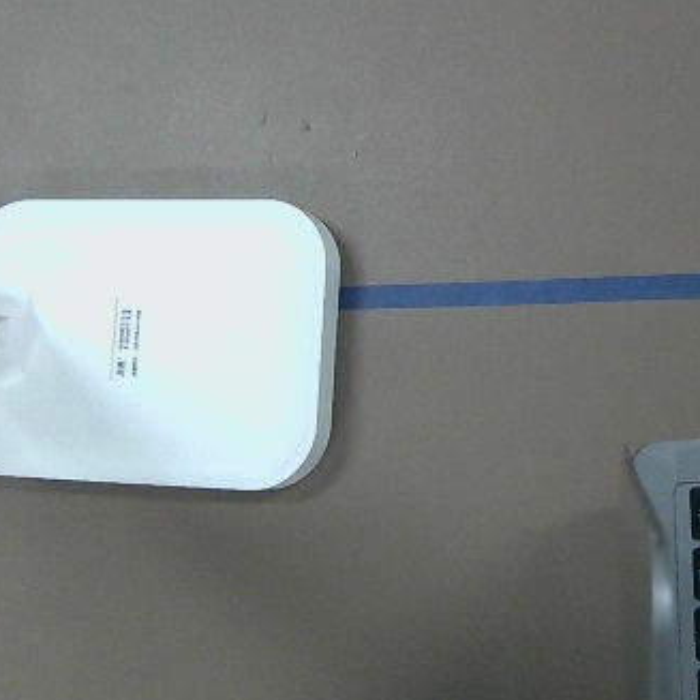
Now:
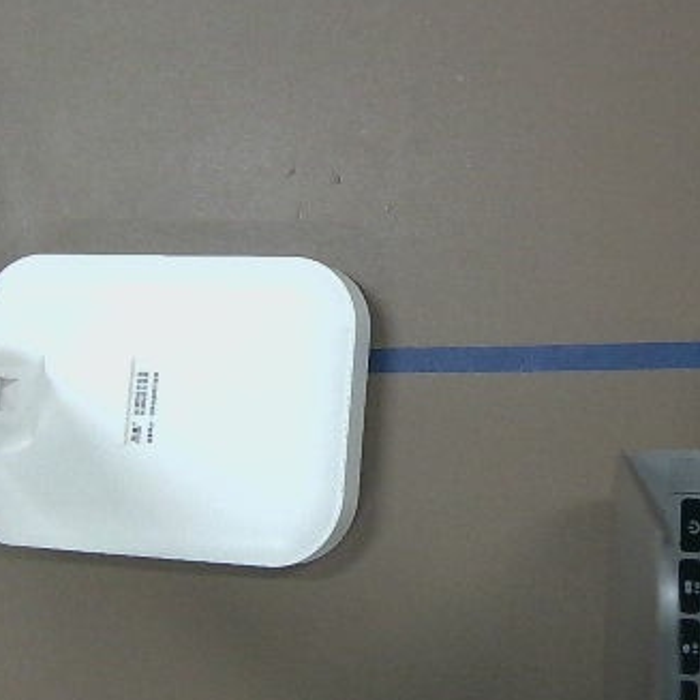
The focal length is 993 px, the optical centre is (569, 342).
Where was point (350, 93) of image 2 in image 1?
[318, 45]
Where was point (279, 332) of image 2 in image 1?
[254, 271]
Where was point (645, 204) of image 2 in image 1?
[596, 148]
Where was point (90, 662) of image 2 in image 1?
[82, 582]
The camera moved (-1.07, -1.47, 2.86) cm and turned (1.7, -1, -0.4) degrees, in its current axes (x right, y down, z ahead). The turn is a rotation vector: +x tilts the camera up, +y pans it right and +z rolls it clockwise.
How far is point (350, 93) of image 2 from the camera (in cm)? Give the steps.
In image 1: (318, 45)
Lens distortion: small
Without the rotation = (318, 45) rotated by (-1.7, 1, 0.4) degrees = (340, 76)
Parallax in y = 76 - 93 = -17 px
Pixels from centre = 76 - 342 = -266 px
Depth = (focal length * move down - pixels from centre * move ahead) / parallax = (993 * (-1.47) - (-266) * 2.86) / (-17) = (-1459.71 - (-760.76)) / (-17) = -698.95 / (-17) = 41.1 cm
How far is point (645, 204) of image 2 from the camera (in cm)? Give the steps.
In image 1: (596, 148)
Lens distortion: small
Without the rotation = (596, 148) rotated by (-1.7, 1, 0.4) degrees = (614, 179)
Parallax in x = 614 - 645 = -31 px
Pixels from centre = 614 - 569 = 45 px
Depth = (focal length * move right - pixels from centre * move ahead) / parallax = (993 * (-1.07) - 45 * 2.86) / (-31) = (-1062.51 - 128.7) / (-31) = -1191.21 / (-31) = 38.4 cm
